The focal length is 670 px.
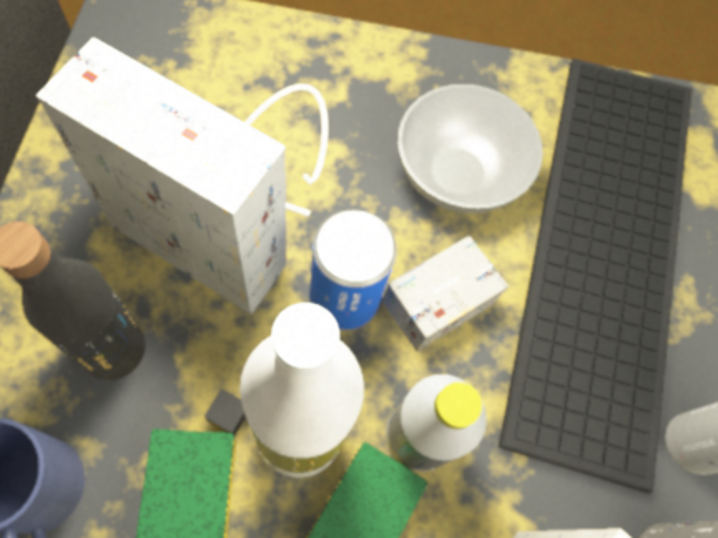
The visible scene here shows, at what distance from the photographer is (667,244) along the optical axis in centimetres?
66.5

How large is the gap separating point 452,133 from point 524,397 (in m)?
0.28

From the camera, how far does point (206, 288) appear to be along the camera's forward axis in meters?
0.62

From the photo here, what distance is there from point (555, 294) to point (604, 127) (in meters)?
0.20

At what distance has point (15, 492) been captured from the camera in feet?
1.76

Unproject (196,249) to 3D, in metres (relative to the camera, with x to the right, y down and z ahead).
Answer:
(-0.133, -0.016, 0.538)

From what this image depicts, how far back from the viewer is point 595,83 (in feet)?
2.41

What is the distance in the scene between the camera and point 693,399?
2.057 ft

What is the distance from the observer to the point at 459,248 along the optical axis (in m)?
0.61

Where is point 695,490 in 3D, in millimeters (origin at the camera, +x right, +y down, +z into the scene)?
(288, 191, 596)

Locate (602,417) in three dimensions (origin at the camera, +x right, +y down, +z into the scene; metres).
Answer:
(0.210, 0.129, 0.595)

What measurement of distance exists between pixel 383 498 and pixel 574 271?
282 millimetres

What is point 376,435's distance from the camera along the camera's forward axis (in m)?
0.59

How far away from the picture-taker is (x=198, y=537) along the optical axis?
512 mm

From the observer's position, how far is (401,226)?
0.67 m

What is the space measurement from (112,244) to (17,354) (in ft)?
0.43
